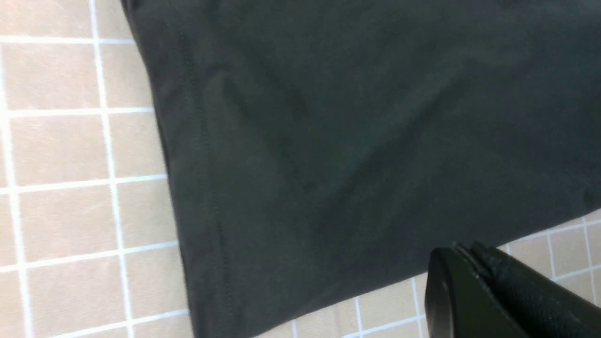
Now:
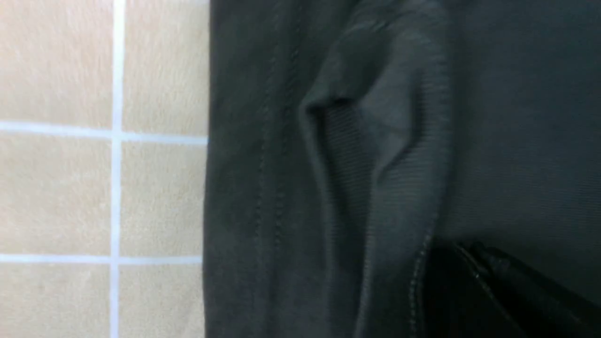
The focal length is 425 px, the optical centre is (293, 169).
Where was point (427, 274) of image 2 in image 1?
on the gripper
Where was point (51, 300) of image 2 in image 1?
[95, 284]
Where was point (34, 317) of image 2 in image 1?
[87, 296]
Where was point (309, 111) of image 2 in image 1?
[219, 145]
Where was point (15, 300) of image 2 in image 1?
[75, 287]
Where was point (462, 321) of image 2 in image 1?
on the gripper
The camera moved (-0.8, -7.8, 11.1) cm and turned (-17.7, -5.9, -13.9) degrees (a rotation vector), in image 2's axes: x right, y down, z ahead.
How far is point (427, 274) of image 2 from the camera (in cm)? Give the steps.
Same point in image 1: it moves with the camera, so can't triangulate
Estimated depth ~ 10.4 cm
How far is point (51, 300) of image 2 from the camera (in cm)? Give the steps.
Same point in image 1: (95, 284)
Lens distortion: small
Corrected for the turn = (95, 284) rotated by (17.7, 5.9, 13.9) degrees = (144, 107)
Disparity in y = 107 - 300 = -193 px
Pixels from centre = 107 - 169 = -62 px
Depth = (focal length * move down - pixels from centre * move ahead) / disparity = (425 * (-7.8) - (-62) * 11.1) / (-193) = (-3315 - (-688.2)) / (-193) = -2626.8 / (-193) = 13.6 cm
